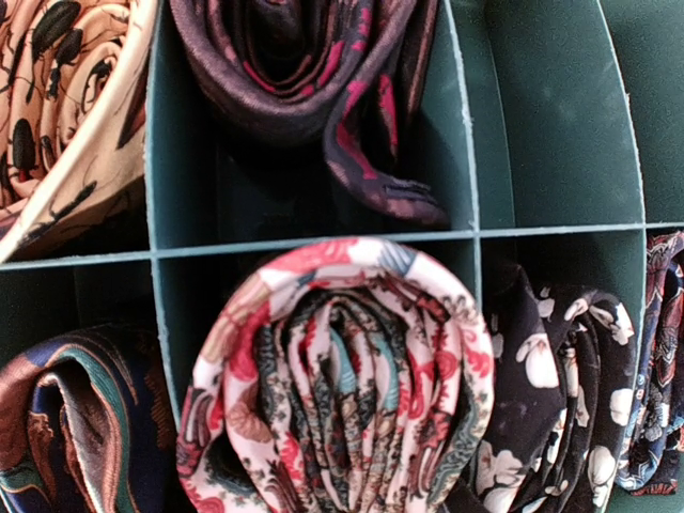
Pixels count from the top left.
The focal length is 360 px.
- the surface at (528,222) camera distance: 0.134 meters
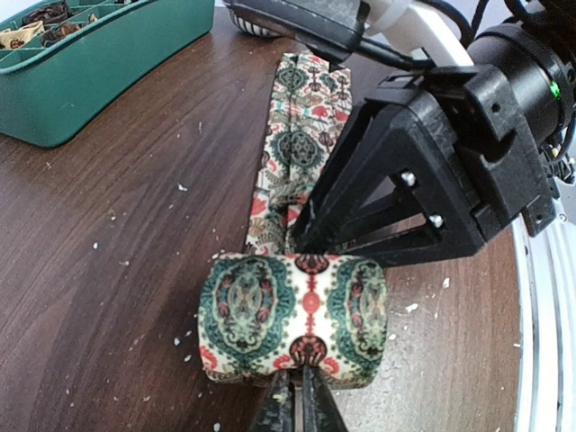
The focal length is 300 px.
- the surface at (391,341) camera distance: 0.147 meters
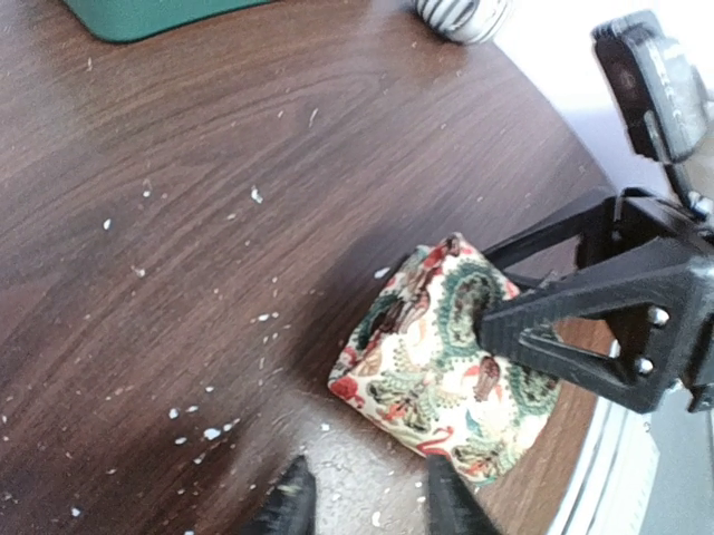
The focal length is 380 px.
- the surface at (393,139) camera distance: 0.217 meters
